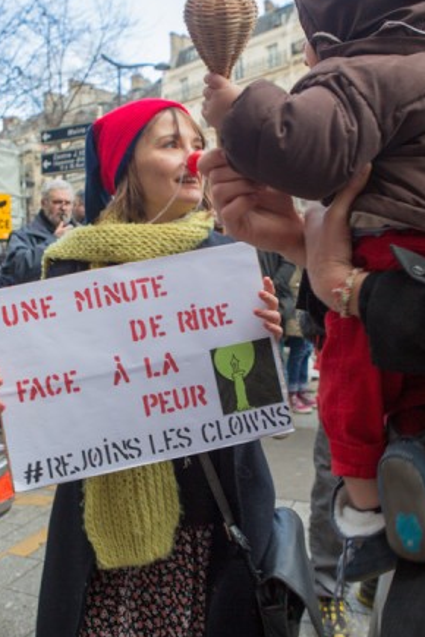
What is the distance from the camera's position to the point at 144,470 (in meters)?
1.62

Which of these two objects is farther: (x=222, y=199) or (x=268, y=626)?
(x=268, y=626)

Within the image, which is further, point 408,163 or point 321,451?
point 321,451

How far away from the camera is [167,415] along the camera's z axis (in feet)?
5.16

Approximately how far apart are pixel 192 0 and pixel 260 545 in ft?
4.07

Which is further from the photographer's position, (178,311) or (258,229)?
(178,311)

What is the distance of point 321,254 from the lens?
99 centimetres

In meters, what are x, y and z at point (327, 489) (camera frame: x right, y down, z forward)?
(0.49, 0.73, 2.76)

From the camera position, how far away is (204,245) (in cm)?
178

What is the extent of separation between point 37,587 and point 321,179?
294 centimetres

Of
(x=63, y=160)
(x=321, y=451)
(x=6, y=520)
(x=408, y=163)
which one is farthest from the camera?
(x=63, y=160)

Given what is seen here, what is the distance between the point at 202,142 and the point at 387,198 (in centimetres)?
116

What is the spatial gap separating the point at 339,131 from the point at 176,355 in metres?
0.91

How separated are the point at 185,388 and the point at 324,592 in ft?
5.14

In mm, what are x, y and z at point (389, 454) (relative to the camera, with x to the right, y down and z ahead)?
(237, 182, 865)

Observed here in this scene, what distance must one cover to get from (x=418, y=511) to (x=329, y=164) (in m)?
0.45

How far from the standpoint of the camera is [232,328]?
162 cm

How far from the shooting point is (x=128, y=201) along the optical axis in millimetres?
1849

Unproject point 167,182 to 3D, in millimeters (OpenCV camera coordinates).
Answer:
(-129, -394, 1794)

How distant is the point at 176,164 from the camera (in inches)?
70.3

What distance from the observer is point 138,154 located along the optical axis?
1.83 metres

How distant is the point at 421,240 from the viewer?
870mm

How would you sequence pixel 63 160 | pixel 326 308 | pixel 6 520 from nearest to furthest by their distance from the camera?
pixel 326 308 → pixel 6 520 → pixel 63 160
